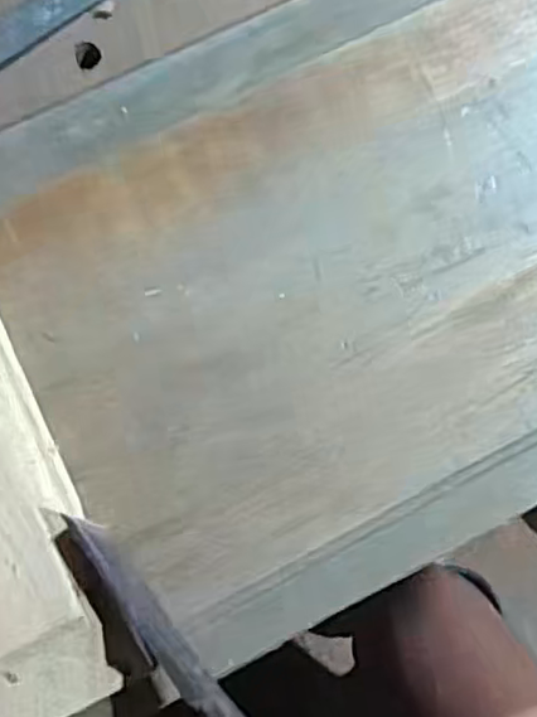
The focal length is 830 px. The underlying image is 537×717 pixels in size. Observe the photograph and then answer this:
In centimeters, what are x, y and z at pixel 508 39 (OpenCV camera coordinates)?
(11.7, -15.5, 40.9)

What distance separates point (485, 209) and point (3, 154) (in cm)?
23.2

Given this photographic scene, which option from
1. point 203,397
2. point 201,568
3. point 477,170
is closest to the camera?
point 201,568

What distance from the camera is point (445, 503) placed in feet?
1.084

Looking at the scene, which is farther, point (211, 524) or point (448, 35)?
point (448, 35)

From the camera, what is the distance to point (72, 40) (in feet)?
1.496

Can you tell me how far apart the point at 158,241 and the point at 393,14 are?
0.546 feet

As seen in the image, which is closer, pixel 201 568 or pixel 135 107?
pixel 201 568

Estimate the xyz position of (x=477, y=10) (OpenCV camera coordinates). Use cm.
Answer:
(10.3, -17.1, 41.4)

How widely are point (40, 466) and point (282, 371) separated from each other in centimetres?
10.7

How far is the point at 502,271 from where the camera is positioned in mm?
362

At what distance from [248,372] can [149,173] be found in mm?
111

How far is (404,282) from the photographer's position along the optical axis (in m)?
0.362

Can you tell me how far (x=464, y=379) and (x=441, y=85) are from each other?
0.488ft

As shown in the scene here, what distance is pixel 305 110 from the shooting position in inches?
15.61

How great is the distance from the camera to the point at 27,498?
30.7 cm

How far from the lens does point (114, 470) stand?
333mm

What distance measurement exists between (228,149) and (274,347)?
4.03 inches

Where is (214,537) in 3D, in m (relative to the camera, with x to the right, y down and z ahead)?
(-0.021, 0.070, 0.323)

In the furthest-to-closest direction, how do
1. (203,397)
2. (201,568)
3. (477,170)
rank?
1. (477,170)
2. (203,397)
3. (201,568)

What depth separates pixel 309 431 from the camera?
0.344 meters

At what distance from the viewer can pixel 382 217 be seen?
1.230ft
